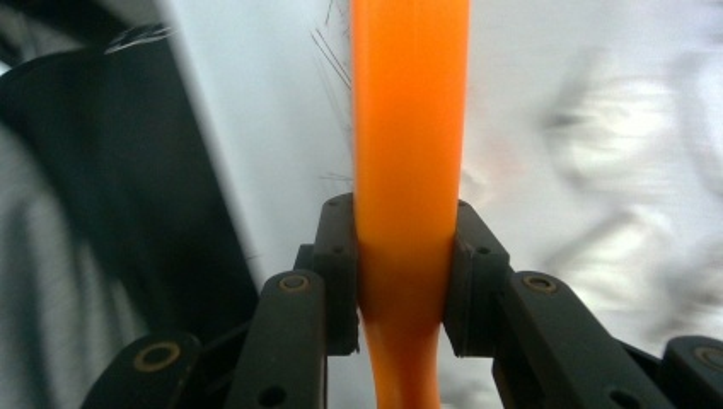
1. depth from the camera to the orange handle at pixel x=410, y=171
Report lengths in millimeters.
76 millimeters
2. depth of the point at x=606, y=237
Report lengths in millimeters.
129 millimeters
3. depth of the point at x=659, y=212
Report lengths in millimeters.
126 millimeters
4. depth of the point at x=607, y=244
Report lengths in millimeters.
128 millimeters
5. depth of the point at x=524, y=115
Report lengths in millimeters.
134 millimeters
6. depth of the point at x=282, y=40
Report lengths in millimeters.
152 millimeters
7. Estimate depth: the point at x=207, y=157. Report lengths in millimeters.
177 millimeters
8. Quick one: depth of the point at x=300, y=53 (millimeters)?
151 millimeters
